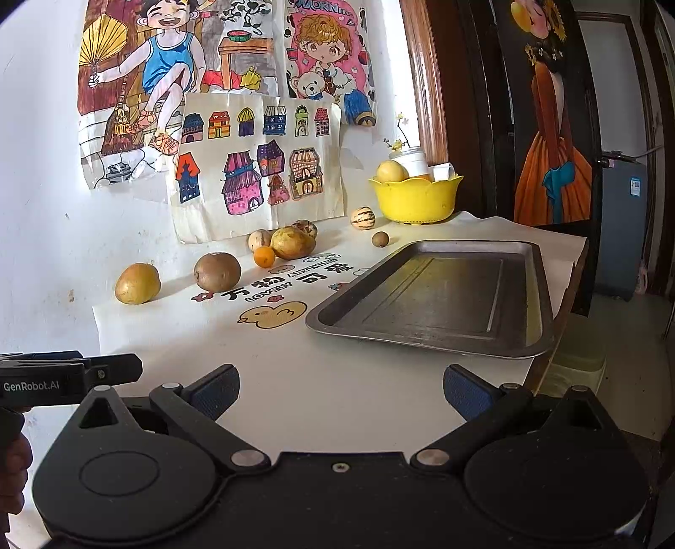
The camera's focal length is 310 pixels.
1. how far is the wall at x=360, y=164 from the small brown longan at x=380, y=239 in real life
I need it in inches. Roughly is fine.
about 11 inches
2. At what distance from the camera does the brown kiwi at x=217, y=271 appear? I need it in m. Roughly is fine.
about 0.36 metres
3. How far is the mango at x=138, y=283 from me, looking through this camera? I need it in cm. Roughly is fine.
about 35 centimetres
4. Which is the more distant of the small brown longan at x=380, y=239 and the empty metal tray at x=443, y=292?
the small brown longan
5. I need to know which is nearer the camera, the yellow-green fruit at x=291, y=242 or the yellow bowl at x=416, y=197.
the yellow-green fruit
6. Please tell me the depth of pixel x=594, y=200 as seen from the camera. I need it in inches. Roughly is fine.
about 41 inches
